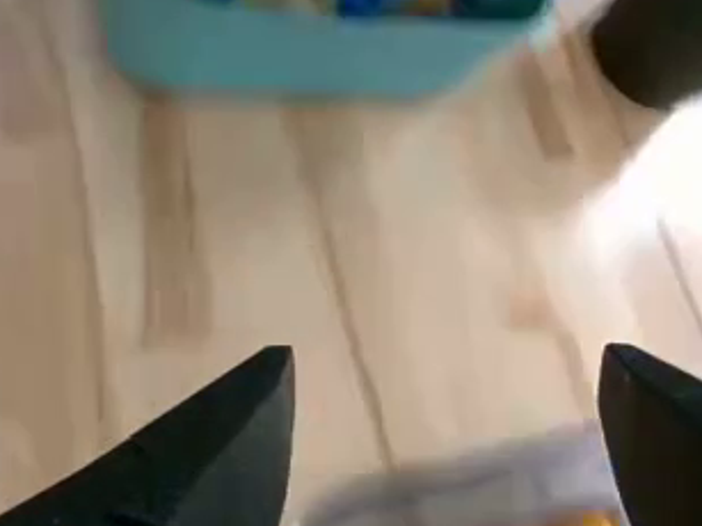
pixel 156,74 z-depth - 30.6 centimetres.
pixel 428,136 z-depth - 37.6 centimetres.
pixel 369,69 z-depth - 32.8 centimetres.
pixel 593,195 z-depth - 40.6 centimetres.
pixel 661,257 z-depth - 40.9 centimetres.
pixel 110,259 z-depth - 29.1 centimetres.
